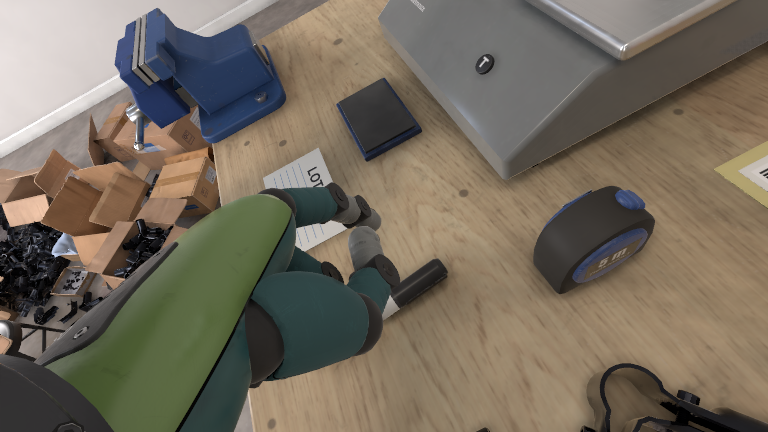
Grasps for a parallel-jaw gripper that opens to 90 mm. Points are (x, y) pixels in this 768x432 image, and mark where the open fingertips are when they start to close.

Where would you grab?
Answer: [[559, 205], [625, 273]]

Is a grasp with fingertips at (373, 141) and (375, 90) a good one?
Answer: No

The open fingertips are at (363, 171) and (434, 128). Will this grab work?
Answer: No

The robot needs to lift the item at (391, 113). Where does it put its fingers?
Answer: [[343, 137], [410, 100]]

